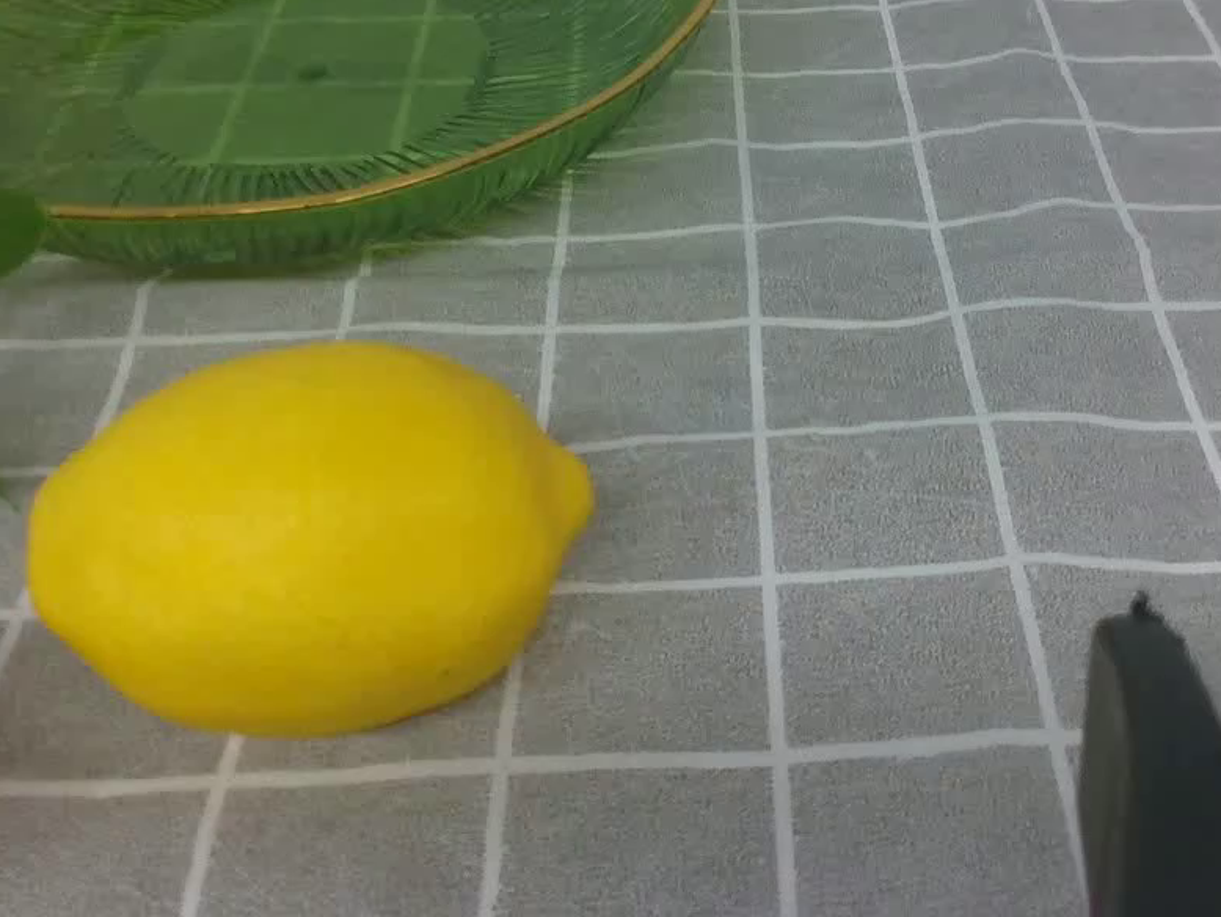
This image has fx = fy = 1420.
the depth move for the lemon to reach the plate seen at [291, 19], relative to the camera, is farther
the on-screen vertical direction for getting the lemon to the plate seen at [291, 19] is up
